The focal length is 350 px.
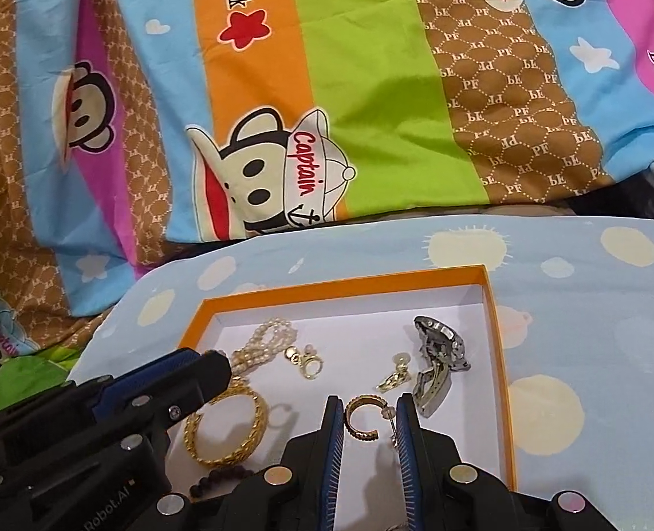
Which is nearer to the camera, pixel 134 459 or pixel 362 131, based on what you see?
pixel 134 459

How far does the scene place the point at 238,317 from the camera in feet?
0.872

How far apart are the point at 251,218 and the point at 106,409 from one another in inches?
12.89

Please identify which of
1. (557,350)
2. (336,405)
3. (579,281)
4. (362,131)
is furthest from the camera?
(362,131)

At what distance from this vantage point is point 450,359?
0.174 meters

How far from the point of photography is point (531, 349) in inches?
6.73

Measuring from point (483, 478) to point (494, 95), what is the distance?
15.05 inches

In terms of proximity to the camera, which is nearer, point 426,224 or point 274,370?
point 274,370

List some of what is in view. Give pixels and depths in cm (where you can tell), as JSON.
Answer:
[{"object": "silver watch", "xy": [435, 359], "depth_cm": 17.8}, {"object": "gold bangle", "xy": [225, 423]}, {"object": "light blue planet-print cushion", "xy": [626, 393], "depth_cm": 12.5}, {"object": "orange-rimmed white tray", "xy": [500, 370], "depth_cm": 14.3}]

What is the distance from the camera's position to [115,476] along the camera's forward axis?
6.6cm

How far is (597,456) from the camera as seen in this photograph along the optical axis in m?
0.110

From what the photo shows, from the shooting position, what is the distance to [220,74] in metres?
0.399

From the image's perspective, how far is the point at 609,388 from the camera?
0.132m

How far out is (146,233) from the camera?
1.622 feet

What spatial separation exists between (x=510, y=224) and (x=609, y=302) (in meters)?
0.111

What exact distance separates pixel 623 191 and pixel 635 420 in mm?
268

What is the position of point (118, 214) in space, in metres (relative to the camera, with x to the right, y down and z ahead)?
(-0.360, -0.101, 0.534)

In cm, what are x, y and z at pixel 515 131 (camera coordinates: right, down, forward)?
(18.1, -14.2, 30.3)
